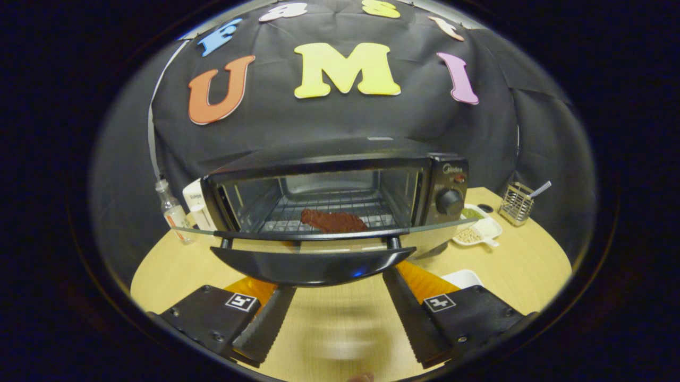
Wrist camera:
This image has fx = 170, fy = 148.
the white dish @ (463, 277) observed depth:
0.160m
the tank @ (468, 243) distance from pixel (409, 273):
Can't see any tank
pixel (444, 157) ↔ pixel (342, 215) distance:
0.185m
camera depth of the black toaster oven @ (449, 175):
0.165m
